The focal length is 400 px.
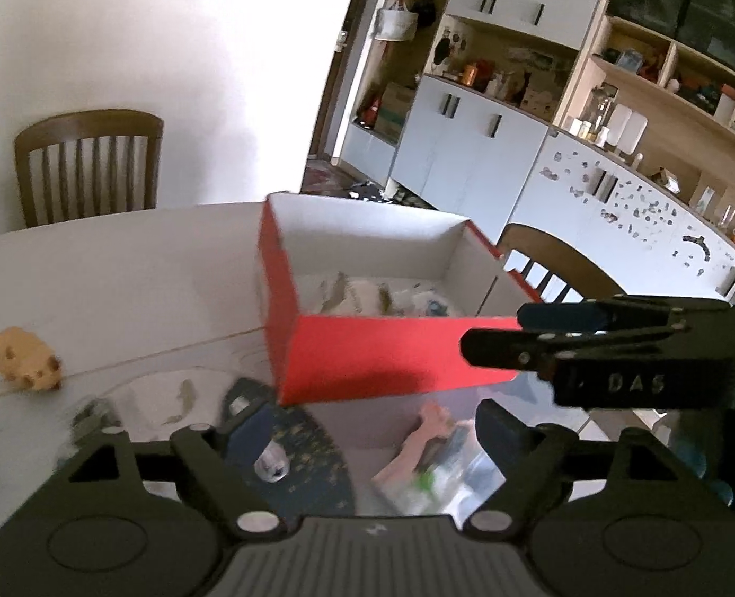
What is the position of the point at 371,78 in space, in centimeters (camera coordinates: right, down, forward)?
(2.2, -177.5, 284.8)

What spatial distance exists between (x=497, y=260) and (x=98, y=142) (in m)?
1.099

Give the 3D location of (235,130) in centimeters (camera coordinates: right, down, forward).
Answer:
(-43.5, -55.3, 116.8)

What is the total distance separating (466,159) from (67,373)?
2.335m

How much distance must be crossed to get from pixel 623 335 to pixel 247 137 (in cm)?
131.4

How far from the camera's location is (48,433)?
237mm

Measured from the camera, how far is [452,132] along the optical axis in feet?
7.486

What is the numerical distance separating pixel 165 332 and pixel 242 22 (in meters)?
1.038

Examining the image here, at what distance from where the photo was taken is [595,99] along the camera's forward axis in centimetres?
175.8

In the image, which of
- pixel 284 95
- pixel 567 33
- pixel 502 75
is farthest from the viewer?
pixel 502 75

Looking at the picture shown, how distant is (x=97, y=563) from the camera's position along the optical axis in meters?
0.039

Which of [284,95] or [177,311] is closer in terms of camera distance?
[177,311]

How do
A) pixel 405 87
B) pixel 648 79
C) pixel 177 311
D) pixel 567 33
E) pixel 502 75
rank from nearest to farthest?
pixel 177 311 < pixel 648 79 < pixel 567 33 < pixel 502 75 < pixel 405 87

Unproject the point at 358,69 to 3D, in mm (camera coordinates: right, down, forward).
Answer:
(-78, -1799, 2743)

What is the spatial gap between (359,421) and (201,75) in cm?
111.5

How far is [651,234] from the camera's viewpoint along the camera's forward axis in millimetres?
1494

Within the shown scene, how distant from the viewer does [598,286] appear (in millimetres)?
798

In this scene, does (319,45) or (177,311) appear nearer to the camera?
(177,311)

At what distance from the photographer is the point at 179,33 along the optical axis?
0.844m

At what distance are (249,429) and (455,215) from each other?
46.8 centimetres

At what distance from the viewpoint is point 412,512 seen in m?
0.273

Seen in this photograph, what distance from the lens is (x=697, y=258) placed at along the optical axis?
52.25 inches

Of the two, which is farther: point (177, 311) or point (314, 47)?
point (314, 47)
